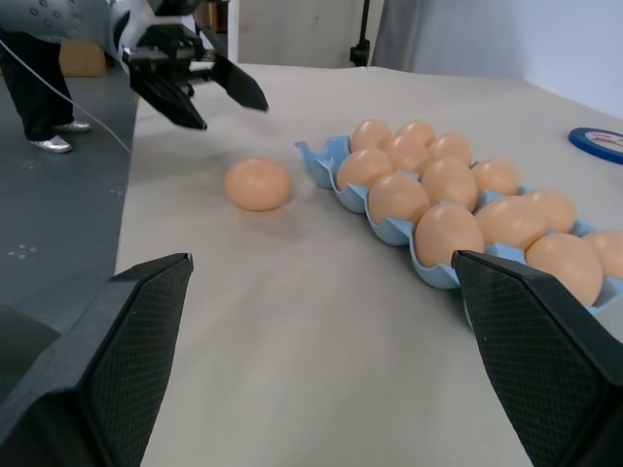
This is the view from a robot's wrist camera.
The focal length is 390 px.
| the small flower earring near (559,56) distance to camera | Can't see any small flower earring |
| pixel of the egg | (259,183) |
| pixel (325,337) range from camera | 207 millimetres |
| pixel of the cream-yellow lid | Cream-yellow lid not found |
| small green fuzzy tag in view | No |
